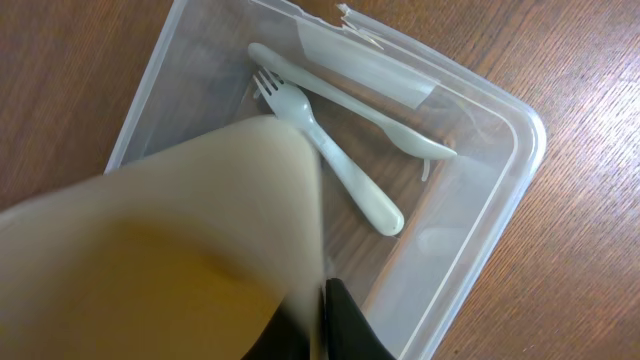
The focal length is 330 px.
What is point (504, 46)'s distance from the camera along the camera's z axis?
22.9cm

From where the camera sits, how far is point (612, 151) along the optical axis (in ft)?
0.744

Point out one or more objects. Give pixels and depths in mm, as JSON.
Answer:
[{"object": "white fork", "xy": [330, 150], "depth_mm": 244}]

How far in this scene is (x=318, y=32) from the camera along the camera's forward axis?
16.5 cm

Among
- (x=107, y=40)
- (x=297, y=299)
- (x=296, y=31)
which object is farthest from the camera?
(x=107, y=40)

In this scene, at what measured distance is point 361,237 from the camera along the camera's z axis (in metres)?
0.255

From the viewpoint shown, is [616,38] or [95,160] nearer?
[616,38]

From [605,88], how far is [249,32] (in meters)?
0.260

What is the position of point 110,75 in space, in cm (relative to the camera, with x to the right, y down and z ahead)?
(-17.6, -8.8, 27.0)

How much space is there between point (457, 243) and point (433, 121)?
0.094m

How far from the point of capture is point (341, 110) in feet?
0.804

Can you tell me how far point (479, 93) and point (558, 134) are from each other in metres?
0.132

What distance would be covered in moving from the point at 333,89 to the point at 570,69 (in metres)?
0.167

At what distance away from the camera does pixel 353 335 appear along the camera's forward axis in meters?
0.061

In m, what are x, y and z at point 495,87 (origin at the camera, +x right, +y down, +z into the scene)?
(0.077, -0.041, 0.141)

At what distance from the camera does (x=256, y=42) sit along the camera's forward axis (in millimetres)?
251

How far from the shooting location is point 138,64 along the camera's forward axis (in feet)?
0.872

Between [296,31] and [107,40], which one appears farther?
[107,40]
